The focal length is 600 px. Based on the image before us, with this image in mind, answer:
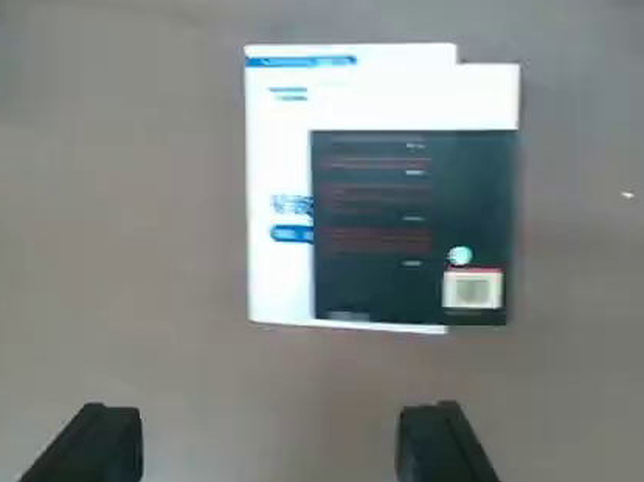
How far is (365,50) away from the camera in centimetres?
47.3

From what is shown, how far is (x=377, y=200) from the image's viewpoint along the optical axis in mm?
490

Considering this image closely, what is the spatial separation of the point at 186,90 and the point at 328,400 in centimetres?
32.7

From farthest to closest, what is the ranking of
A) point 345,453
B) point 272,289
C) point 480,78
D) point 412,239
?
point 345,453 > point 272,289 > point 412,239 > point 480,78

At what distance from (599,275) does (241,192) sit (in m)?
0.327

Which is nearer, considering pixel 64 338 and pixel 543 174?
pixel 543 174

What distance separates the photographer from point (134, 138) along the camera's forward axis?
57.2cm

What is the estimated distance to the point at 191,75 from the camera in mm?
548

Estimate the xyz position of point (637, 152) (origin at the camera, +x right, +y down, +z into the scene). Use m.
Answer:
(0.260, -0.073, 0.495)

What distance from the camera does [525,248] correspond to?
527 mm

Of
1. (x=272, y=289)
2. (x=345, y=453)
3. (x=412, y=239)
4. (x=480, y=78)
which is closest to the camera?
(x=480, y=78)

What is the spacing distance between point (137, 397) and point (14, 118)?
1.024ft

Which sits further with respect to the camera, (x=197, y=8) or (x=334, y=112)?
(x=197, y=8)

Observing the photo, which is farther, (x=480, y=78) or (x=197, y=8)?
(x=197, y=8)

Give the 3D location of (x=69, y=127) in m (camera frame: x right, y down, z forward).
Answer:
(-0.249, -0.112, 0.582)

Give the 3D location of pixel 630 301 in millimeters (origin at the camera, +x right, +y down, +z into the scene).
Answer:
(266, 52, 521)

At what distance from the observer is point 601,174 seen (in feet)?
1.651

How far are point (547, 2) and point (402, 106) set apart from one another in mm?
147

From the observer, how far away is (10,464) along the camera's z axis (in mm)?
680

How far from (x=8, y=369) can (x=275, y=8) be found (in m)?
0.480

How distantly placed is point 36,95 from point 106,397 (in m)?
0.320

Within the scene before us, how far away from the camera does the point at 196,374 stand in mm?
612

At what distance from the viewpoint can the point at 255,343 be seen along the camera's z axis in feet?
1.945
